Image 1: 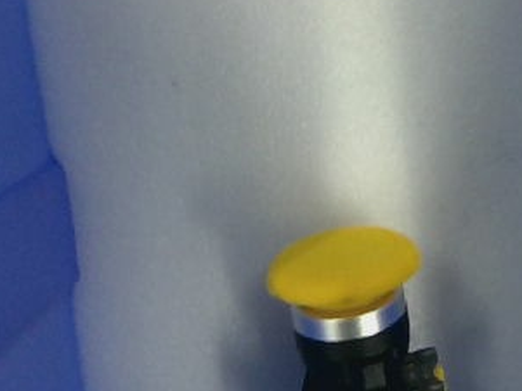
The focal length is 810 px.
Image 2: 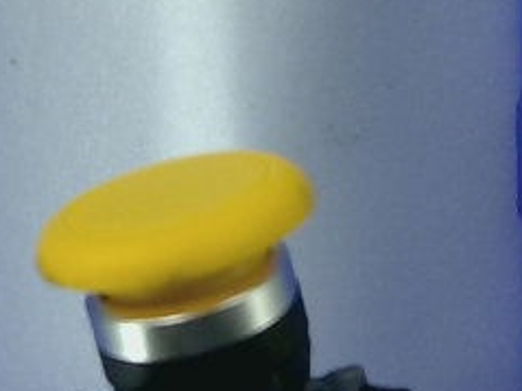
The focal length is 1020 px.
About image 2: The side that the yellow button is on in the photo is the left.
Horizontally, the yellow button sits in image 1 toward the right.
